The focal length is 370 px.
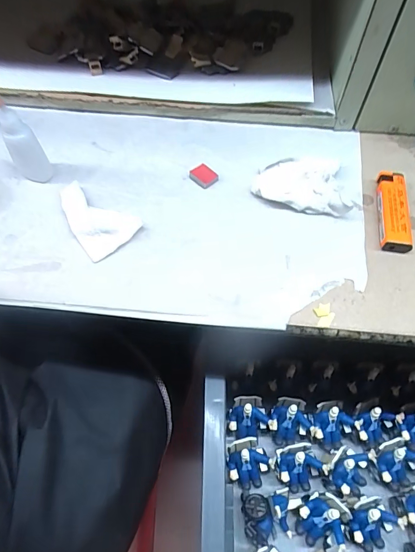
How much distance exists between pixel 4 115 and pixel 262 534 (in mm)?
458

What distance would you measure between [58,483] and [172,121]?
361 millimetres

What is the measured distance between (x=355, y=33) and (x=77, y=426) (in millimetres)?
428

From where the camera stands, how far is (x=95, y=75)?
1.331ft

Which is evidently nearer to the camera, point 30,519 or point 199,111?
point 30,519

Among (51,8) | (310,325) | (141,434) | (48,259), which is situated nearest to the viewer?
(310,325)

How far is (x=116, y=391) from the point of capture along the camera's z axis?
386mm

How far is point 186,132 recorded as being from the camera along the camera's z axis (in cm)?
38.3

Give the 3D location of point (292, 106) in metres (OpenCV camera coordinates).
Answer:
(0.084, -0.167, 0.367)

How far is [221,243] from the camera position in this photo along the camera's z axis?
1.057 feet

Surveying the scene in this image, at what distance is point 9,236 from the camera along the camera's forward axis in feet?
1.049

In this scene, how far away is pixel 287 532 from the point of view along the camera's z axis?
0.408 meters

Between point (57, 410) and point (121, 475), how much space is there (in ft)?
0.282

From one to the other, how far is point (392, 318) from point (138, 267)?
0.200m

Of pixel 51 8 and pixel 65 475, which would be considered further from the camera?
pixel 51 8

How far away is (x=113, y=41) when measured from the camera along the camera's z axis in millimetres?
397

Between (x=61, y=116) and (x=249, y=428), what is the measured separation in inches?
16.31

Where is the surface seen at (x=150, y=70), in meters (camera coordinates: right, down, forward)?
(-0.061, -0.220, 0.400)

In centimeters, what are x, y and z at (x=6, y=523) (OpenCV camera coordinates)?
(-15.6, 19.3, 28.6)

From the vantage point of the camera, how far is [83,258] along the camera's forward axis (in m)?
0.305

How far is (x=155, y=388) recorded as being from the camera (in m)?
0.410

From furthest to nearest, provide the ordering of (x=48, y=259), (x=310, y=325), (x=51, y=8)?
(x=51, y=8) → (x=48, y=259) → (x=310, y=325)

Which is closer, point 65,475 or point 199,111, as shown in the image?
point 65,475
